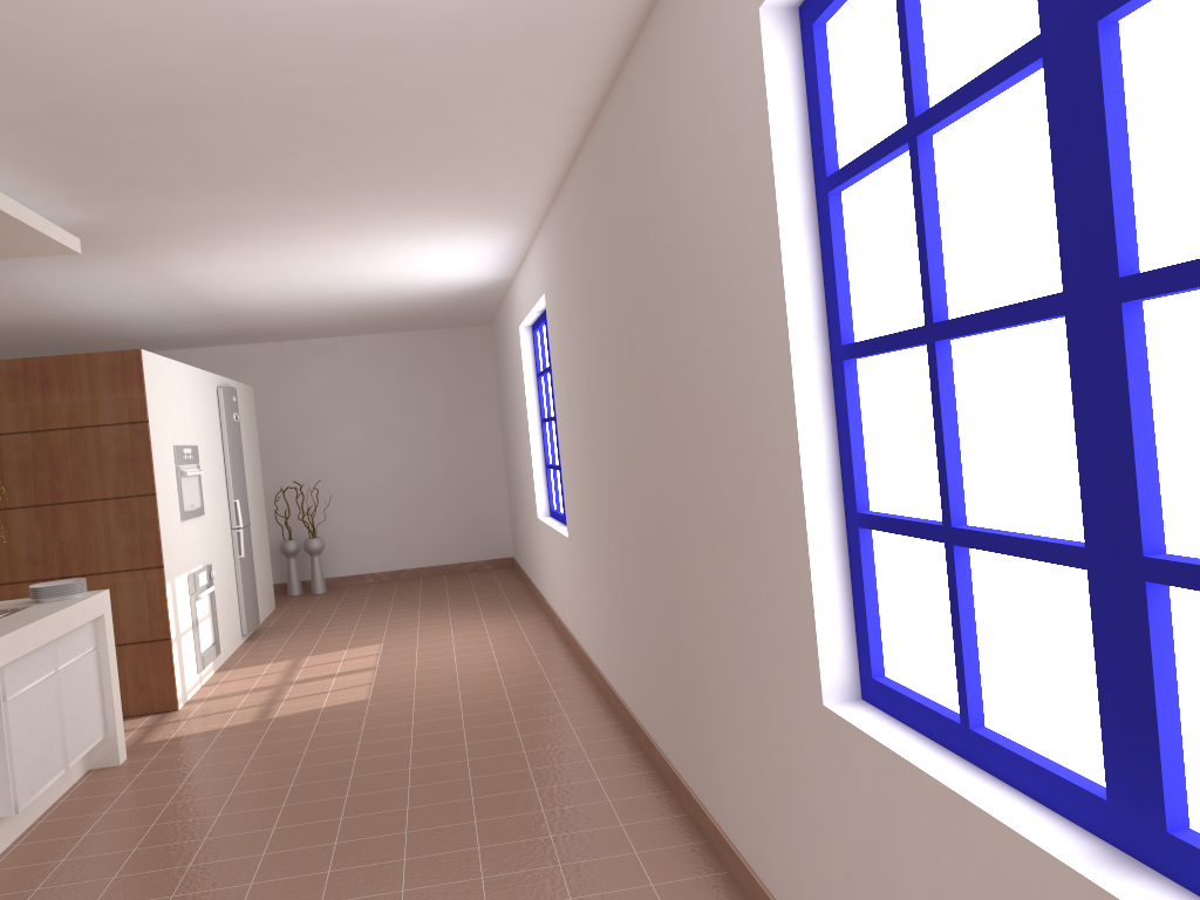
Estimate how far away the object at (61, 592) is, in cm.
464.1
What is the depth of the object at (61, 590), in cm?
464.1
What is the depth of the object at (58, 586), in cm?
464.0
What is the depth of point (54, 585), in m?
4.630
